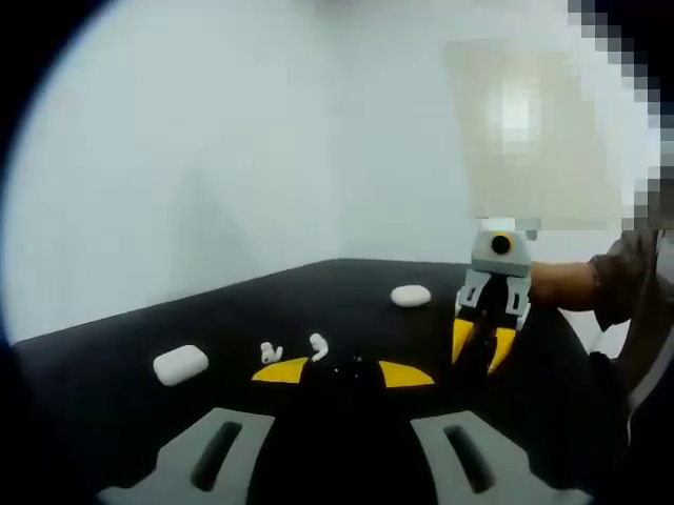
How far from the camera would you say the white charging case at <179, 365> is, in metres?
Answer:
Close to 0.149 metres.
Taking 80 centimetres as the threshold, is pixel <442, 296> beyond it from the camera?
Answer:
Nope.
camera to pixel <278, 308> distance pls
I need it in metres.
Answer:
0.352 metres.
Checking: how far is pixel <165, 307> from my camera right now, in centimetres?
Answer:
Maybe 33.8 centimetres.
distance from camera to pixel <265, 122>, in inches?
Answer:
Its depth is about 21.2 inches.
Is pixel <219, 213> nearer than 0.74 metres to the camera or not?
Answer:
Yep.
